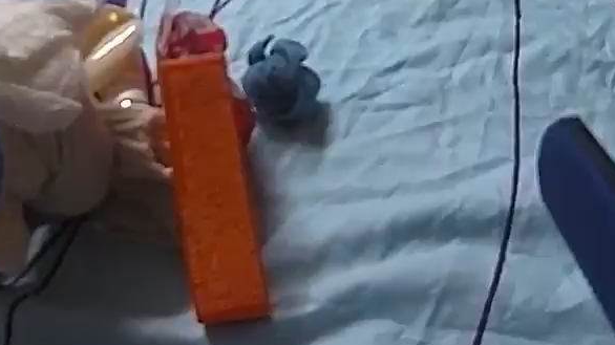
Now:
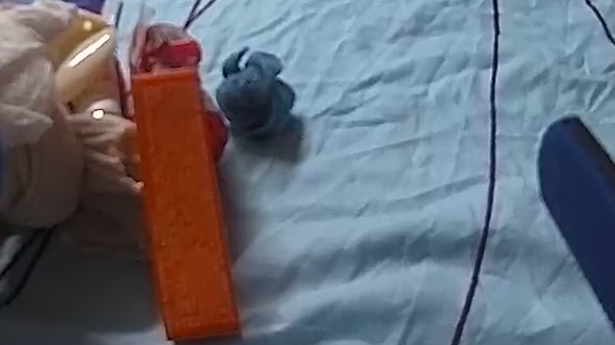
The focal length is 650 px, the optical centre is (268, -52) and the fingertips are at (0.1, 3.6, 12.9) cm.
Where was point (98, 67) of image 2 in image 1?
[124, 58]
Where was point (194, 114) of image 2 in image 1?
[223, 97]
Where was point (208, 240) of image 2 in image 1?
[239, 223]
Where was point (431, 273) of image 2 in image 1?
[461, 252]
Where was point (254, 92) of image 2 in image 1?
[280, 79]
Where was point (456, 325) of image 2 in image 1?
[483, 304]
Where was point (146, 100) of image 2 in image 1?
[174, 86]
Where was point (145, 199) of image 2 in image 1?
[175, 184]
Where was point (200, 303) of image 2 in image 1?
[232, 285]
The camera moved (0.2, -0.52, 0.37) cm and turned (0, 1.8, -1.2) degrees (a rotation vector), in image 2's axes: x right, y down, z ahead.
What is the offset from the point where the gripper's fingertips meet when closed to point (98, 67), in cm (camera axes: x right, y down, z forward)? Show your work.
Match in image 1: (124, 58)
Lens distortion: too large to triangulate
Estimated depth ≈ 27.5 cm
Right of the camera ≈ -7.5 cm
Down from the camera ≈ 5.2 cm
From the fingertips = (right, down, depth) − fingertips = (-7.5, 5.2, 27.5) − (0.1, 3.6, 12.9) = (-7.6, 1.6, 14.6) cm
Between the fingers? no
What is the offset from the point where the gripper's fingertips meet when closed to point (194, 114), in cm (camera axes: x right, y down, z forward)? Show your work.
Match in image 1: (223, 97)
Lens distortion: too large to triangulate
Estimated depth ≈ 21.2 cm
Right of the camera ≈ -2.5 cm
Down from the camera ≈ 5.6 cm
From the fingertips = (right, down, depth) − fingertips = (-2.5, 5.6, 21.2) − (0.1, 3.6, 12.9) = (-2.6, 2.0, 8.3) cm
Between the fingers? no
